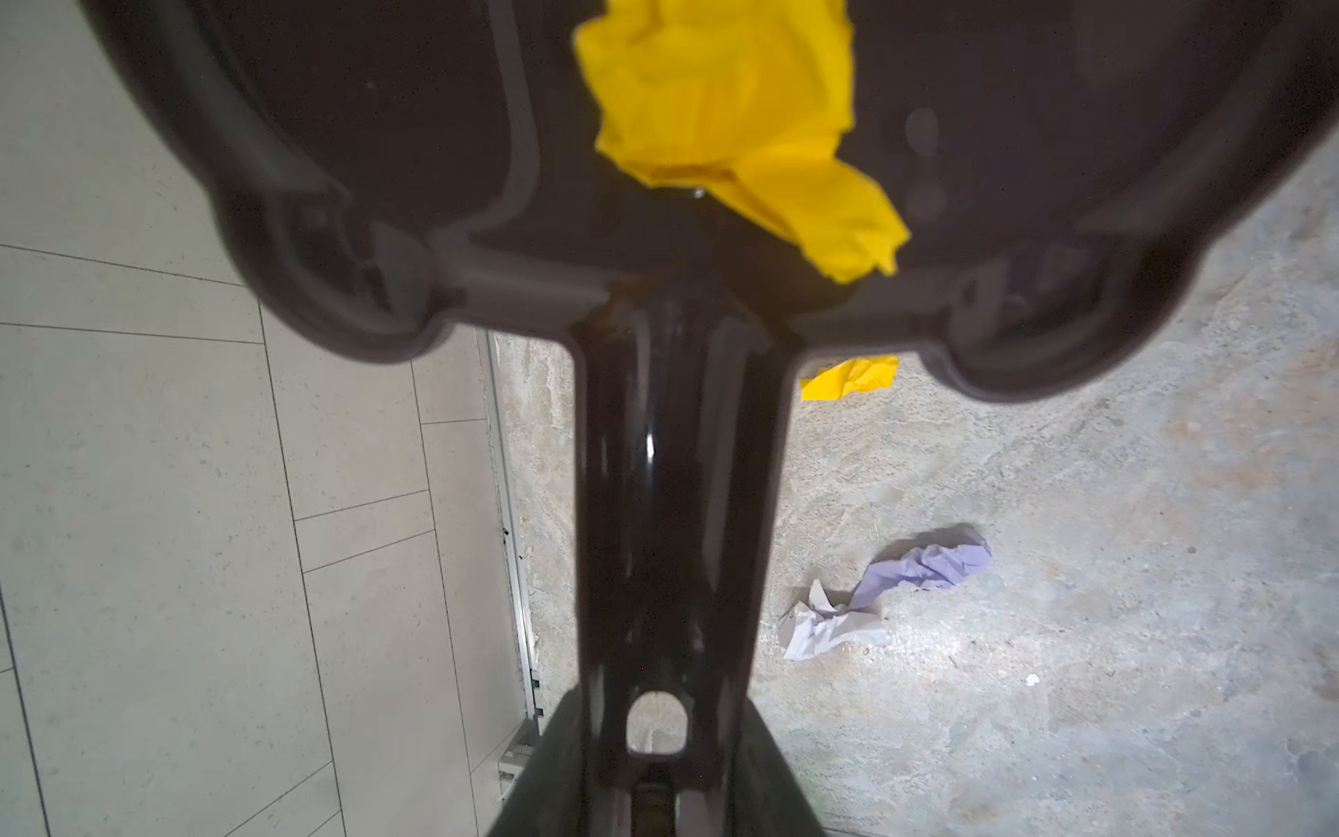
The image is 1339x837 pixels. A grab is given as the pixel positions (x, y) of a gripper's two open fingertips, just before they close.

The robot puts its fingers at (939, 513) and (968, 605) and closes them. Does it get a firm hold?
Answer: Yes

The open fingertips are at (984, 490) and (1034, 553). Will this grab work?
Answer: No

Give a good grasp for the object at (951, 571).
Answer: [[914, 520], [976, 597]]

